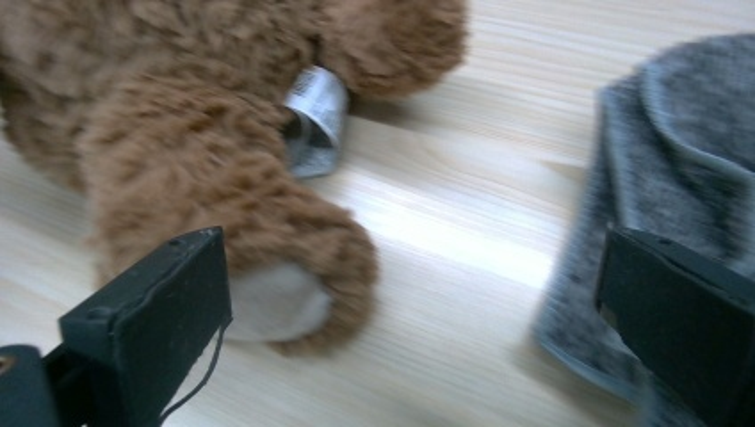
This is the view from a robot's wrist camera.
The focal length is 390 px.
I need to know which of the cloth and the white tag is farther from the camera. white tag
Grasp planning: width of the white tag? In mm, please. 25
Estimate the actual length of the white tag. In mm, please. 55
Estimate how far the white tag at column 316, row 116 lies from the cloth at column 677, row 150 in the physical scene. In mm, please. 144
